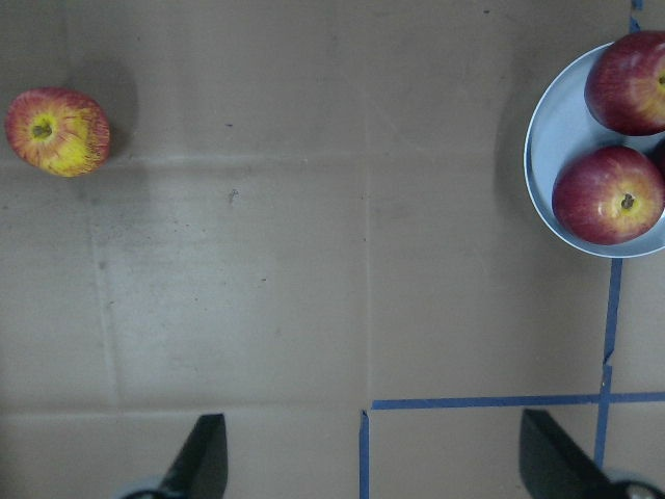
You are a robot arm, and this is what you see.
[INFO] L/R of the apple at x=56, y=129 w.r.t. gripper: left
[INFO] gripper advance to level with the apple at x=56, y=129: 9 in
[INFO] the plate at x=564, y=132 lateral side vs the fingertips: right
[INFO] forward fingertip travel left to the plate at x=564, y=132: 11 in
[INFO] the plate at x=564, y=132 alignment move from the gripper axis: right: 7 in / up: 5 in
